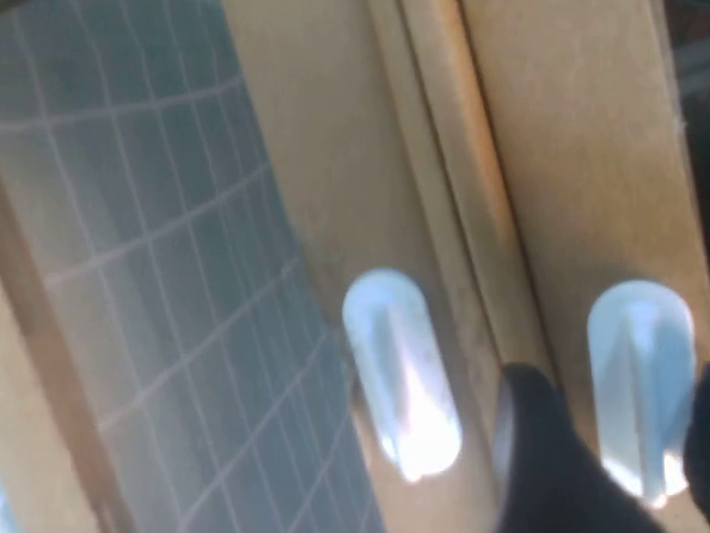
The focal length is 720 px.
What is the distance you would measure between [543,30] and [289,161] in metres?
0.049

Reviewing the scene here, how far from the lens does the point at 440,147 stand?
4.87 inches

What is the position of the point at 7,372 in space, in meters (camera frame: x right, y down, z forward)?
(-0.083, 0.025, 0.172)

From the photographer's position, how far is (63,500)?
6.99 inches

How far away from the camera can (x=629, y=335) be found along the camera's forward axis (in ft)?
0.384

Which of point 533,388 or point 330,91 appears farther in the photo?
point 330,91

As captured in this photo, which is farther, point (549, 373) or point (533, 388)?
point (549, 373)

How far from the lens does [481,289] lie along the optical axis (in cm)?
12.8

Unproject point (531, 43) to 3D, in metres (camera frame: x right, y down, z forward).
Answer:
(0.028, -0.035, 0.116)

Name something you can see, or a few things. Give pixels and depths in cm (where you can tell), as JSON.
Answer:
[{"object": "white handle", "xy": [638, 373], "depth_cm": 11.7}, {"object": "window", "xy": [154, 277]}]

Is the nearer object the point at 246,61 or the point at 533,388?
the point at 533,388

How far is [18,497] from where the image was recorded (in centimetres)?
18.3

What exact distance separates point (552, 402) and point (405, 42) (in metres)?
0.063

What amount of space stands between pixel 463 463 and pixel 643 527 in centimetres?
8.0

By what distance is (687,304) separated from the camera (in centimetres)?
12.0

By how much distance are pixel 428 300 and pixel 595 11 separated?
0.055 m

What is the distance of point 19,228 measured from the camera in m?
0.174

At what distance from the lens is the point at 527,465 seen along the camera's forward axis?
77mm
